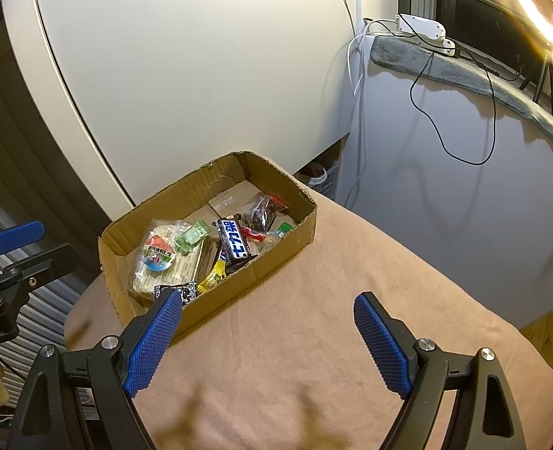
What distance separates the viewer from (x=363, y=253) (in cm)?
31.5

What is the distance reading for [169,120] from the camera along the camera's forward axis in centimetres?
30.4

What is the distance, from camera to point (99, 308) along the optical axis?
28.3cm

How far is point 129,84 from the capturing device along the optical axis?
228mm

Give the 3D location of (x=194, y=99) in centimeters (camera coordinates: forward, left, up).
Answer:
(31.6, 11.8, 18.6)

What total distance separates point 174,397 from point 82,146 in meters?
0.317

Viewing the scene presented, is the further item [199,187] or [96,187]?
[199,187]

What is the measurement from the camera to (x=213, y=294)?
0.813ft

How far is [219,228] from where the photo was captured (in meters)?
0.303

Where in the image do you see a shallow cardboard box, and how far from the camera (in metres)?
[285, 250], 0.295 metres

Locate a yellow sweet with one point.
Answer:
[213, 276]

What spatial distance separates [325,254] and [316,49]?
1.433 ft

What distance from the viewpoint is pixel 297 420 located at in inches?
7.61

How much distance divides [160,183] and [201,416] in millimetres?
329

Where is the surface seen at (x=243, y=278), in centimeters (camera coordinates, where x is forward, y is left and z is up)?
(27.0, 3.7, -6.0)

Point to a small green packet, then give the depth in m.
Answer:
(193, 234), 0.299 m

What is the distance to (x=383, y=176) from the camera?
0.751 m

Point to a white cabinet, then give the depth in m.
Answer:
(185, 76), 0.282 m

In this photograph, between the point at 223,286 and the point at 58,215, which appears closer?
the point at 223,286

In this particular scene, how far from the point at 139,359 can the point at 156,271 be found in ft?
0.723

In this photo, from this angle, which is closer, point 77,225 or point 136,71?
point 136,71
